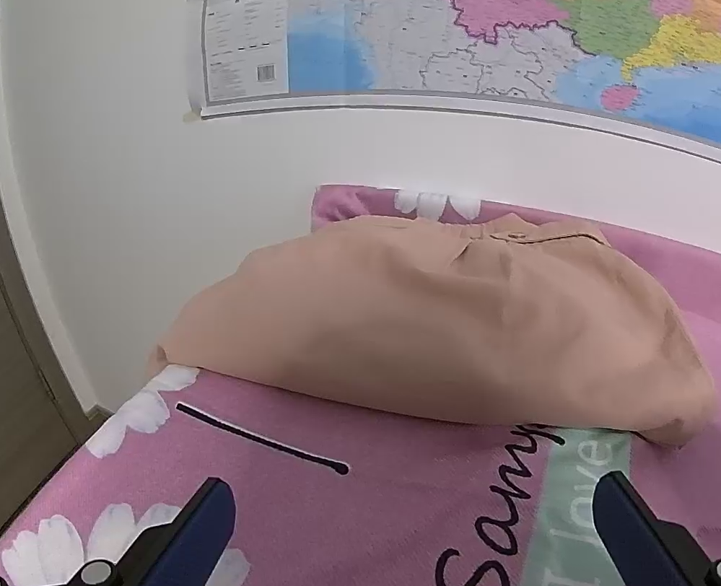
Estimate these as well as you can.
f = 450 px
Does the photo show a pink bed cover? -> Yes
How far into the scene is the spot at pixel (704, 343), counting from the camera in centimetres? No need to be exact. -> The spot at pixel (704, 343) sits 29 cm from the camera.
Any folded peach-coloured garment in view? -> Yes
